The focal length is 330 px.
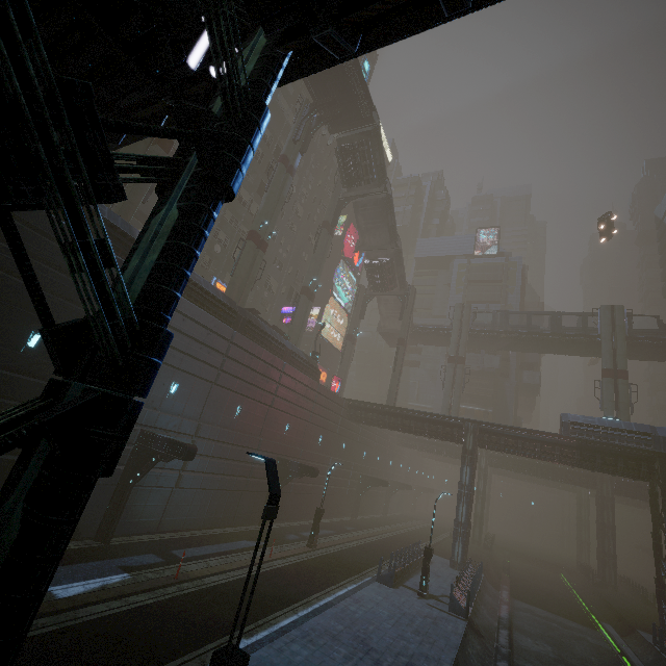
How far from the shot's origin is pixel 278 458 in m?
26.2

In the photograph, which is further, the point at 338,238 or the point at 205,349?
the point at 338,238

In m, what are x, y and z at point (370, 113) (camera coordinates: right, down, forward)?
(3.91, -22.55, 34.28)

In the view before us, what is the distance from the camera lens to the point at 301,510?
30.1m

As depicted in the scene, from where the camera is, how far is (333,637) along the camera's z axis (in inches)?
479

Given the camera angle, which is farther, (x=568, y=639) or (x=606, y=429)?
(x=606, y=429)

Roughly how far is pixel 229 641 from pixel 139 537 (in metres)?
14.3

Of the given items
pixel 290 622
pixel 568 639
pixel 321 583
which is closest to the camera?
pixel 290 622

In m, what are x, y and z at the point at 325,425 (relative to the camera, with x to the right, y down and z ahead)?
(-0.77, 9.03, 32.66)

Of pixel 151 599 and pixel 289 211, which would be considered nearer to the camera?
pixel 151 599

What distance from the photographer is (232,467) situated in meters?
22.1

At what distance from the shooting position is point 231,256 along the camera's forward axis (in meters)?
35.9

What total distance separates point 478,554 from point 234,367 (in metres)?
35.6

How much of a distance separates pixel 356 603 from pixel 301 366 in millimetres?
17307

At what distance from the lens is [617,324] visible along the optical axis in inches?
1502

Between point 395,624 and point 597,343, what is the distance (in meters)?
40.8

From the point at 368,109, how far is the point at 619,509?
3255 inches

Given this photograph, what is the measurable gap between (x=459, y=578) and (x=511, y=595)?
1260 centimetres

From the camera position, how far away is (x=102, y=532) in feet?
49.0

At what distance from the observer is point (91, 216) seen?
2652 millimetres

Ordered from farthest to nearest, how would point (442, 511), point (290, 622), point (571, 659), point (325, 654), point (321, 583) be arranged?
point (442, 511)
point (571, 659)
point (321, 583)
point (290, 622)
point (325, 654)

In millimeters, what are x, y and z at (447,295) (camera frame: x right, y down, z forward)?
(23503, -7763, 68062)

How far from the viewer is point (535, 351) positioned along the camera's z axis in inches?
1825
